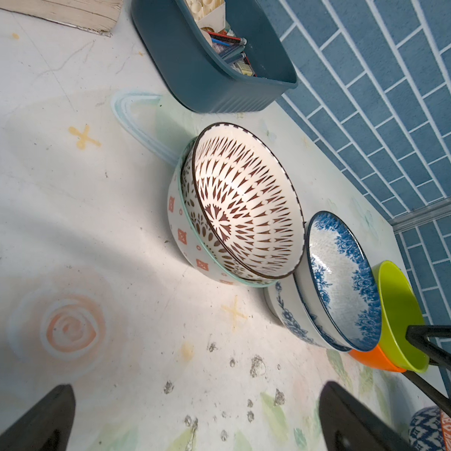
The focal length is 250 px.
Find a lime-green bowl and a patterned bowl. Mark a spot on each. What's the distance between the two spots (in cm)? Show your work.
Lime-green bowl: at (401, 309), depth ≈ 31.3 cm
Patterned bowl: at (242, 202), depth ≈ 24.2 cm
Gap across the image ≈ 23.8 cm
Depth gap = 31.3 − 24.2 = 7.1 cm
Distance = √(gap across the image² + depth gap²) = √(23.8² + 7.1²) = 24.8 cm
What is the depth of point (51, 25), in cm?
21.3
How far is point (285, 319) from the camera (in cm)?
22.7
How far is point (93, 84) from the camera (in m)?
0.220
